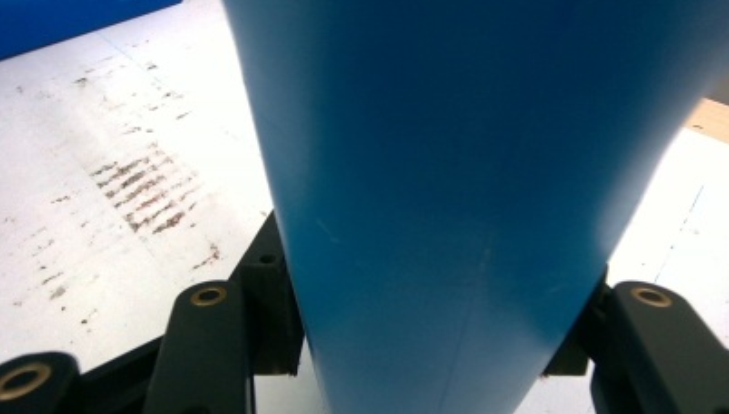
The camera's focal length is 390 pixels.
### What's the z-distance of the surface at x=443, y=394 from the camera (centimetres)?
7.4

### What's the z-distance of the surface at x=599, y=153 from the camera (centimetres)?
4.2

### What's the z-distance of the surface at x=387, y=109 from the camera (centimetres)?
3.9

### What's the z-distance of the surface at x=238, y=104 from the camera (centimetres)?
27.0

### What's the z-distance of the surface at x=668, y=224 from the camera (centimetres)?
19.7

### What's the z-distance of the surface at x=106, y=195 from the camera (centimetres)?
21.2

